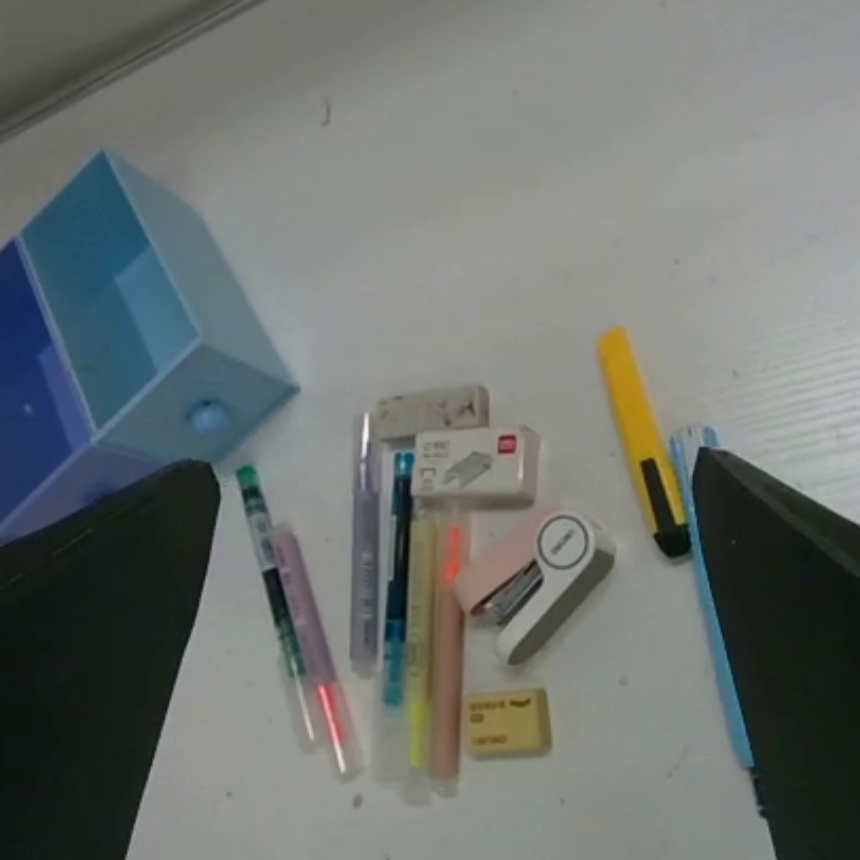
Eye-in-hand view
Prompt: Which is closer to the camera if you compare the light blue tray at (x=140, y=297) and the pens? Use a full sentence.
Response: Depth-wise, of the light blue tray at (x=140, y=297) and the pens, the nearer is the pens.

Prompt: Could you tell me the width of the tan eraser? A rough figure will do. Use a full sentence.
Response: From the image, the width of the tan eraser is estimated at 3 centimeters.

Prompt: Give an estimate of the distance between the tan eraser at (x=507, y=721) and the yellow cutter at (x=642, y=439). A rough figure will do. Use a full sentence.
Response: Between the tan eraser and the yellow cutter, the distance is 12 centimeters.

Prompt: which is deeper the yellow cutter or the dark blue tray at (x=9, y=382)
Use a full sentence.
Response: Of the yellow cutter and the dark blue tray at (x=9, y=382), the one sitting further away is the dark blue tray.

